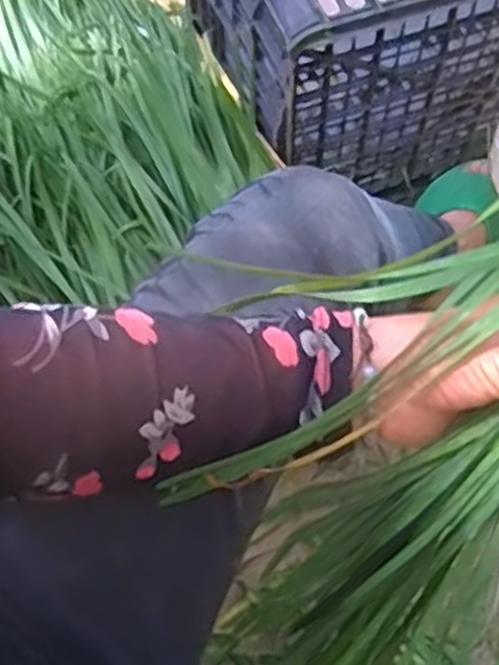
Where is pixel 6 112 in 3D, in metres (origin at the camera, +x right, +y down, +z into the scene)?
(-0.241, -0.221, 0.783)

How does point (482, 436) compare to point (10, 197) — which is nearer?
point (482, 436)

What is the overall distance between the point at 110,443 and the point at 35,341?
5.3cm

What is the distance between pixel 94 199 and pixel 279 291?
415 mm

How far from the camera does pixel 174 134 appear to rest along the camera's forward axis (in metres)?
0.783

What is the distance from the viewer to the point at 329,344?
35.1cm

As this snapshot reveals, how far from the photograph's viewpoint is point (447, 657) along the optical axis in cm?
71.6

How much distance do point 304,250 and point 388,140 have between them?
1.312ft

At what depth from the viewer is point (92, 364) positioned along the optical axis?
0.332 m

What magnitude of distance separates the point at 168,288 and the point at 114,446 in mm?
130

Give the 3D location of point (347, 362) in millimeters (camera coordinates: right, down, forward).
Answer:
(45, 13, 350)

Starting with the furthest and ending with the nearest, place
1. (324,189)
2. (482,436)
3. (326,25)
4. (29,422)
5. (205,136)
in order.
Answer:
(205,136) → (326,25) → (324,189) → (482,436) → (29,422)

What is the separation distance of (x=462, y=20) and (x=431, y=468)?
1.507 feet

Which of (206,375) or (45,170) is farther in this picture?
(45,170)

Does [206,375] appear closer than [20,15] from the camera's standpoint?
Yes

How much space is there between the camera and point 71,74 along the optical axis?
79.8 centimetres

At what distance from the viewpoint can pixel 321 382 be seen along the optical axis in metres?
0.348

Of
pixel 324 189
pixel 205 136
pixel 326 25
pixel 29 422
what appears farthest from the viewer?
pixel 205 136

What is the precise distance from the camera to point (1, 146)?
2.578 feet

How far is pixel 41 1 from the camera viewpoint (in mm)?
810

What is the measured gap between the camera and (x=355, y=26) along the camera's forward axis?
620mm

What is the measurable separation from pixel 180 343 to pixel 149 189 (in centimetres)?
45.2

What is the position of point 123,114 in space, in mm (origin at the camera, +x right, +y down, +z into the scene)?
(-129, -227, 799)
